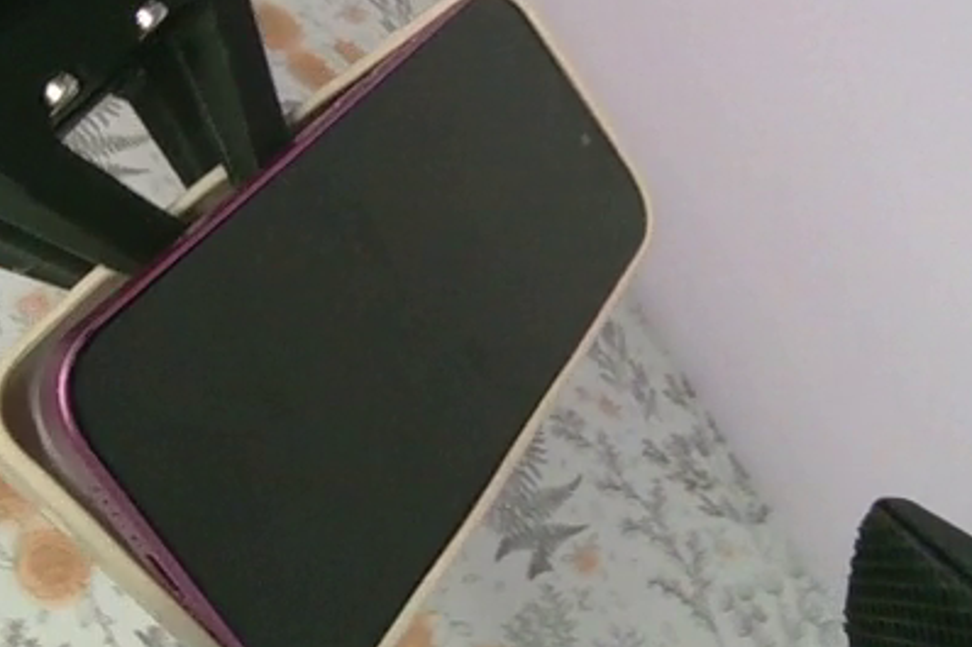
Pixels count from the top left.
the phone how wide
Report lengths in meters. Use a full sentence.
The phone measures 0.071 metres across.

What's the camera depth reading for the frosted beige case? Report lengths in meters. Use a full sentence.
In this image, the depth of the frosted beige case is roughly 0.158 metres.

